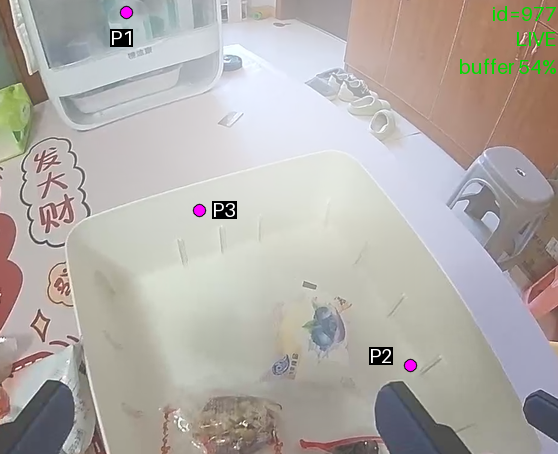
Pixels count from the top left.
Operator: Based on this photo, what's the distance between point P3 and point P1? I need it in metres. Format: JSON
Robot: {"value_m": 0.298}
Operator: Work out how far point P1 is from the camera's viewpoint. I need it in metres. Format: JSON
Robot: {"value_m": 0.376}
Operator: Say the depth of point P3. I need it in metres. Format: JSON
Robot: {"value_m": 0.286}
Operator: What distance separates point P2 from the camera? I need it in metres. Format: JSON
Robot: {"value_m": 0.275}
